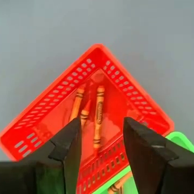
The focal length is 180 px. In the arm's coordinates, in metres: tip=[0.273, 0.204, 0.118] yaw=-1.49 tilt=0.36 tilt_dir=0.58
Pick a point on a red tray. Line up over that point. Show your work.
Red tray: pixel (93, 81)
Going straight down, the gripper lands at: (112, 106)
Gap right in the picture ≈ -0.023 m
Gap up in the picture ≈ 0.033 m
Picture right, in the arm's axes = (cos(yaw), sin(yaw)) = (cos(-1.49), sin(-1.49)) = (0.081, -0.997)
Picture up, in the arm's axes = (-sin(yaw), cos(yaw)) = (0.997, 0.081)
Move = gap right × picture right + gap up × picture up = -0.023 × (0.081, -0.997) + 0.033 × (0.997, 0.081) = (0.031, 0.026) m
Goal = tip + move = (0.273, 0.204) + (0.031, 0.026) = (0.304, 0.230) m
Distance to move = √(0.031² + 0.026²) = 0.040 m
Lined up already (within 0.02 m)? 0.040 ≥ 0.02, so no
